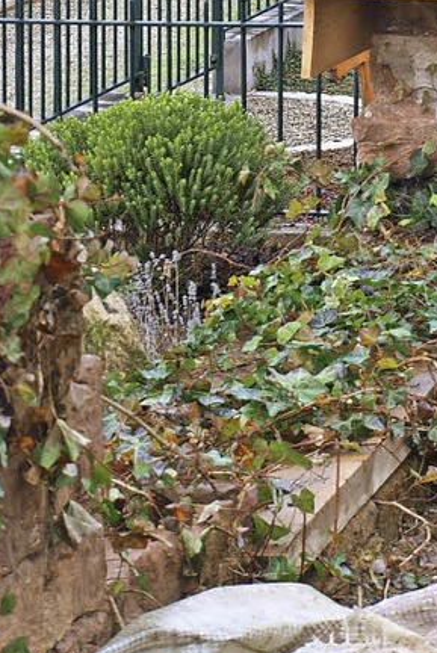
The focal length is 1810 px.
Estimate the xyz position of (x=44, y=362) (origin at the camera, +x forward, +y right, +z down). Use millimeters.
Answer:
(2843, -272, 55)

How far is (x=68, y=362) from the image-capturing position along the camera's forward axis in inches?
115

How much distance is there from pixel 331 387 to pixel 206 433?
39cm

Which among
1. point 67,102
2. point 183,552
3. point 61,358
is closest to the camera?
point 61,358

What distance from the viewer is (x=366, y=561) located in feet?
13.1

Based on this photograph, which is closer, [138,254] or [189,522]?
[189,522]

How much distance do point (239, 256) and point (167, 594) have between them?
2.71 metres

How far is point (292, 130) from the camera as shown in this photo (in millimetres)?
8399

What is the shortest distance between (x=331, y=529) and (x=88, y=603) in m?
0.90

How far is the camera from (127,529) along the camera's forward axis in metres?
3.44

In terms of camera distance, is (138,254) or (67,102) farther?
(67,102)

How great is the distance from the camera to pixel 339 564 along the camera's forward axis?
151 inches

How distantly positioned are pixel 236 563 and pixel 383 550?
67 cm

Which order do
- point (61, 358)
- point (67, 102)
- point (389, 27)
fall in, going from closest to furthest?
point (61, 358) < point (389, 27) < point (67, 102)

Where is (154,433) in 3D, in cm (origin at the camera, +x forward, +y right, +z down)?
(336, -12, 20)

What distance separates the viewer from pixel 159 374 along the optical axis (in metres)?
4.48

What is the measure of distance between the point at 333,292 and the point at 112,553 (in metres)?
1.54

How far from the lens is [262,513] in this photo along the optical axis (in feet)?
12.0

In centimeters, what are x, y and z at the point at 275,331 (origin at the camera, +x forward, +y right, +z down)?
(458, 14, 1)

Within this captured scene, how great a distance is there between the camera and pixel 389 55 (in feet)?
18.9

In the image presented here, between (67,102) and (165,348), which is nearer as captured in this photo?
(165,348)

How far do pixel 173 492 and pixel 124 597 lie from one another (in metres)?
0.40

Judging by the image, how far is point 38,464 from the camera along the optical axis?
9.35ft
